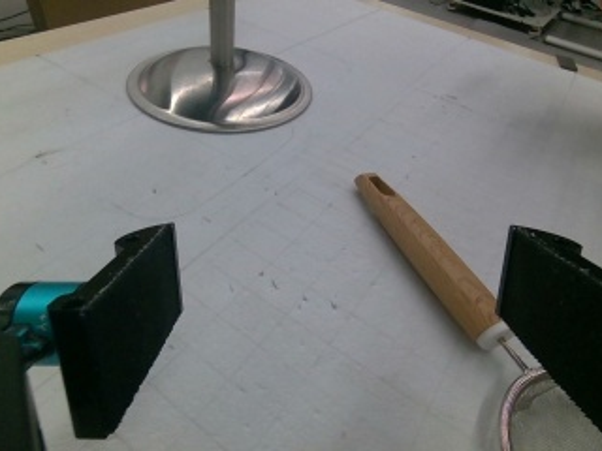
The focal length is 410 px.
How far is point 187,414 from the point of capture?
0.153m

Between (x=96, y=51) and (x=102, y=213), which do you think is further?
(x=96, y=51)

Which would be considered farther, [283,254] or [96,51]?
[96,51]

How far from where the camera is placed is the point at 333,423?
0.158 m

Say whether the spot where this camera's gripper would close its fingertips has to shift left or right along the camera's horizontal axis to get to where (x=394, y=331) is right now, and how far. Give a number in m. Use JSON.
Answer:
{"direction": "right", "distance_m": 0.034}

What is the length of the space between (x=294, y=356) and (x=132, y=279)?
0.114 m

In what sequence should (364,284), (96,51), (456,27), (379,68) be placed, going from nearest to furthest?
(364,284) < (96,51) < (379,68) < (456,27)

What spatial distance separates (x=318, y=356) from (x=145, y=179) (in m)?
0.149

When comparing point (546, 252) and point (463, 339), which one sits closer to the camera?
point (546, 252)

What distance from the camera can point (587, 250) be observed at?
0.824ft

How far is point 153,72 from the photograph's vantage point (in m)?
0.329

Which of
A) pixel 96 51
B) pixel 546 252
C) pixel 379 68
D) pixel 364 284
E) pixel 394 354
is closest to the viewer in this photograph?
pixel 546 252

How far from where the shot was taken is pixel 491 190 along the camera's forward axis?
283 millimetres

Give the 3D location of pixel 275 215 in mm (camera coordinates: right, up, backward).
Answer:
(-15, 6, -238)

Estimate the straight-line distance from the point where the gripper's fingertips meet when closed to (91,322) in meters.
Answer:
0.066

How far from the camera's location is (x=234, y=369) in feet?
0.552

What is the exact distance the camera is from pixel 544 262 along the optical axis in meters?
0.085

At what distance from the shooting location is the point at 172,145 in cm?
27.4

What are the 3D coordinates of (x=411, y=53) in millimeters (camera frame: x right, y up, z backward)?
(121, 190, -449)

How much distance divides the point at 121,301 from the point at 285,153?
222mm

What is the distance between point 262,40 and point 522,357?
14.79 inches

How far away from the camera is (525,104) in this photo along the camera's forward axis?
15.46 inches

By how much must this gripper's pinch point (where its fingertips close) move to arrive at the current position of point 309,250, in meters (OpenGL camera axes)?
(-0.005, -0.006, -0.108)

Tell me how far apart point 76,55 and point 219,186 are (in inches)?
8.40

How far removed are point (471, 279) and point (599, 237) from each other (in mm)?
131

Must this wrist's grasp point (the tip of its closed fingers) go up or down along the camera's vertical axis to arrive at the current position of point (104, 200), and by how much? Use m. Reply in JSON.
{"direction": "up", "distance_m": 0.022}

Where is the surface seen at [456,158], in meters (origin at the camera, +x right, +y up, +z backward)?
(0.116, 0.050, -0.306)
